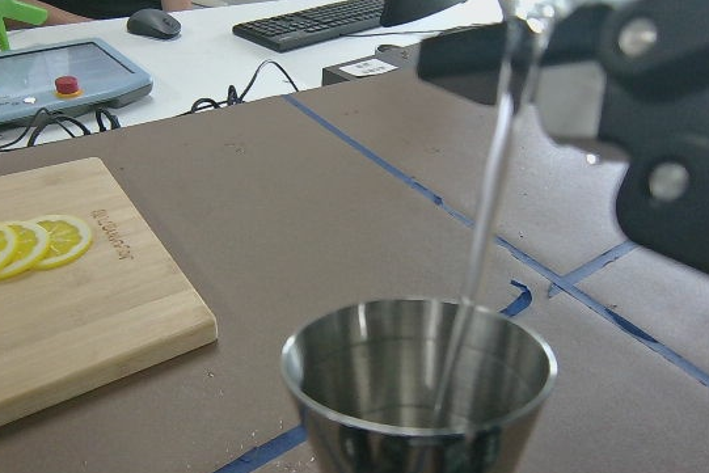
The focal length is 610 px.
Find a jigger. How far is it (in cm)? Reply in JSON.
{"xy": [362, 367], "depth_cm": 14.7}
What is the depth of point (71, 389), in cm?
33.1
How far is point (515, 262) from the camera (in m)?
0.472
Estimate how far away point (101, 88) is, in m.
0.860
